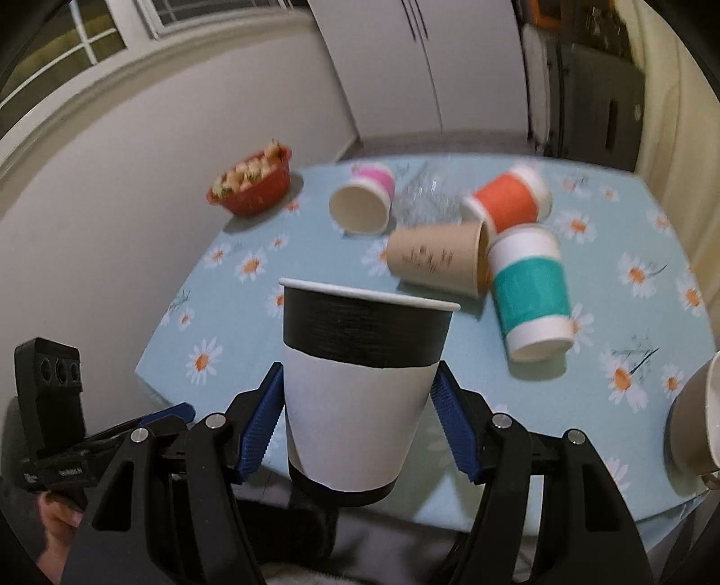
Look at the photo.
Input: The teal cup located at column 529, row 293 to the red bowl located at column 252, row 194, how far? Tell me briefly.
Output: Estimated: 42.7 centimetres.
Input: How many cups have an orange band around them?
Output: Just one
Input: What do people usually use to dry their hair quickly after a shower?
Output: A hair dryer
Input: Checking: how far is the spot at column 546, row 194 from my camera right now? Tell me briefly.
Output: About 22.3 centimetres from the camera.
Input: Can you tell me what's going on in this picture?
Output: A gripper is positioned around a paper cup in front of a table with a daisy-patterned cloth, where several other cups and a red container sit.
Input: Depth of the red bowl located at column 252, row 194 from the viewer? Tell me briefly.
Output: 42.1 centimetres.
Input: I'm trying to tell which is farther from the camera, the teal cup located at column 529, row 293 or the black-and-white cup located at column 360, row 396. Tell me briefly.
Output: the teal cup
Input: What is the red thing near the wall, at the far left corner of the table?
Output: It's a red bowl or basket filled with small pale items.
